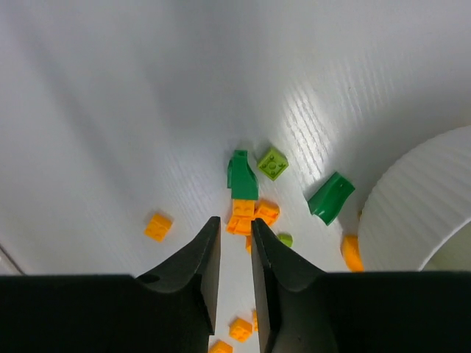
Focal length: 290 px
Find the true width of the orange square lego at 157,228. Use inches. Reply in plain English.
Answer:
The orange square lego at 157,228 is roughly 0.6 inches across.
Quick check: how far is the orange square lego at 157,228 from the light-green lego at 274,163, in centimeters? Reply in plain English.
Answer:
The estimated distance from the light-green lego at 274,163 to the orange square lego at 157,228 is 10.5 centimeters.
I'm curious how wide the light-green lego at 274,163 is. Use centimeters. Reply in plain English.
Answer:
The estimated width of the light-green lego at 274,163 is 1.6 centimeters.
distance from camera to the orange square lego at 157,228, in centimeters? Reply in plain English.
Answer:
The estimated depth of the orange square lego at 157,228 from the camera is 22.7 centimeters.
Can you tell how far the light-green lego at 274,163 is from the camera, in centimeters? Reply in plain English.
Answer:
The light-green lego at 274,163 is at a depth of 19.9 centimeters.
